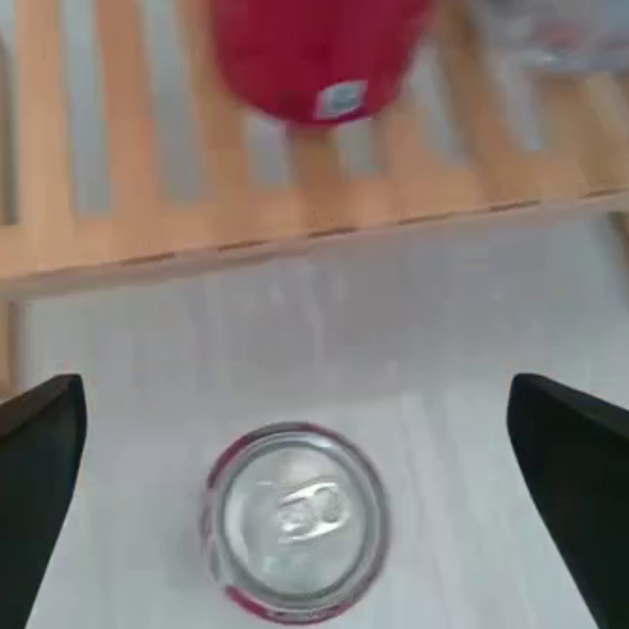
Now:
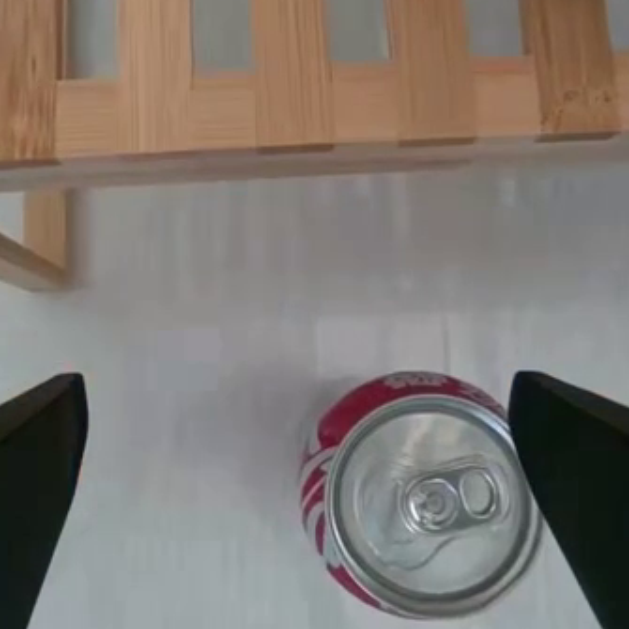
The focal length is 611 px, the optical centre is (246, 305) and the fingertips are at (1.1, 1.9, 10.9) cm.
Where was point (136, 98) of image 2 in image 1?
[35, 237]
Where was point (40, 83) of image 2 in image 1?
out of view
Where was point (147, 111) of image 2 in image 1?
[43, 244]
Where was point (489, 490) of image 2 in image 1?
[337, 504]
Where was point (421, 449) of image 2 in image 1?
[281, 477]
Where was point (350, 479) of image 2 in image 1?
[230, 509]
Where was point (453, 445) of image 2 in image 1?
[305, 472]
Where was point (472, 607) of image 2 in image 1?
[335, 599]
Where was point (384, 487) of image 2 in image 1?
[256, 510]
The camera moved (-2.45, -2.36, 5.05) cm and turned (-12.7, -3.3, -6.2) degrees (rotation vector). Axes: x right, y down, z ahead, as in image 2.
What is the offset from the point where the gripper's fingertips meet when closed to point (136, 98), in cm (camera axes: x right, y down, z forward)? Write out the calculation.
Same point in image 1: (35, 237)
Lens distortion: small
With the camera's turn undone = (35, 237) rotated by (12.7, 3.3, 6.2) degrees = (80, 75)
Shift in x = 80 - 136 = -56 px
Pixels from centre = 80 - 246 = -166 px
Depth = (focal length * move right - pixels from centre * move ahead) / shift = (611 * (-2.45) - (-166) * 5.05) / (-56) = (-1496.95 - (-838.3)) / (-56) = -658.65 / (-56) = 11.8 cm
Right of the camera = (x - centre x) * depth / focal length = (136 - 246) * 11.8 / 611 = -2.1 cm
Down from the camera = (y - centre y) * depth / focal length = (98 - 305) * 11.8 / 611 = -4.0 cm
From the fingertips = (right, down, depth) - fingertips = (-2.1, -4.0, 11.8) - (1.1, 1.9, 10.9) = (-3.2, -5.9, 0.9) cm
Between the fingers? no
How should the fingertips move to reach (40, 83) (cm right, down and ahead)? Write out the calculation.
Same point in image 1: out of view, so can't triangulate
Depth by eye ≈ 12.0 cm
Right of the camera = (x - centre x) * depth / focal length = (40 - 246) * 12.0 / 611 = -4.0 cm
Down from the camera = (y - centre y) * depth / focal length = (83 - 305) * 12.0 / 611 = -4.4 cm
From the fingertips = (right, down, depth) - fingertips = (-4.0, -4.4, 12.0) - (1.1, 1.9, 10.9) = (-5.1, -6.3, 1.1) cm
Between the fingers? no
